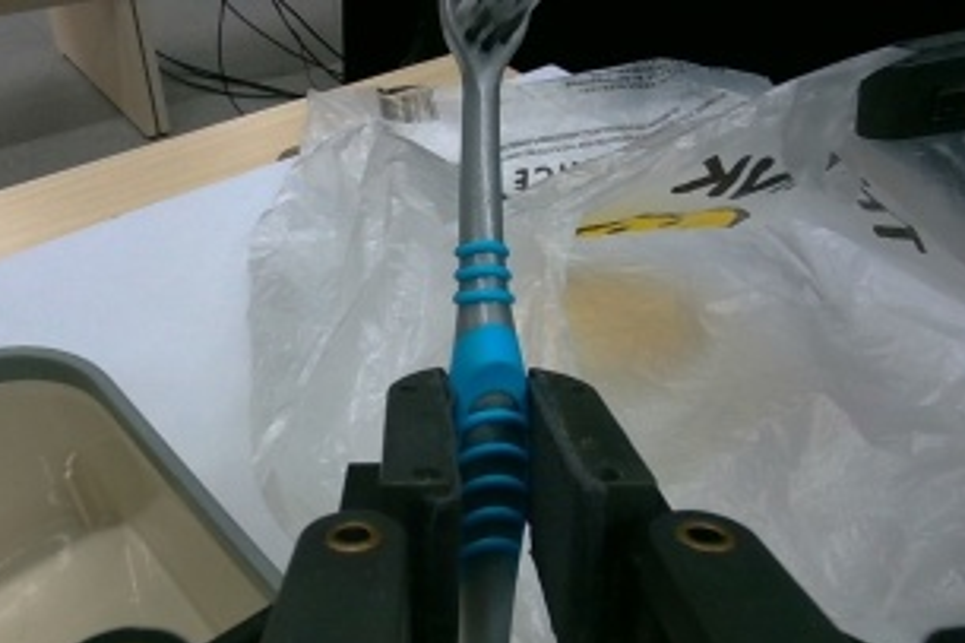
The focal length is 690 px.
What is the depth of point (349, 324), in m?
0.222
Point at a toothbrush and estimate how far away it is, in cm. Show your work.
Pixel: (485, 394)
Edges: (450, 380), (526, 380)
Apparent size = 526 - 450 = 76 px
Physical size: about 1.2 cm
Depth = focal length * physical size / apparent size = 690 * 1.2 / 76 = 10.9 cm
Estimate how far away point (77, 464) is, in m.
0.245
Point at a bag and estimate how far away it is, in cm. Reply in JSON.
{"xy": [773, 346], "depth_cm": 38.0}
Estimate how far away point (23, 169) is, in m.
1.586
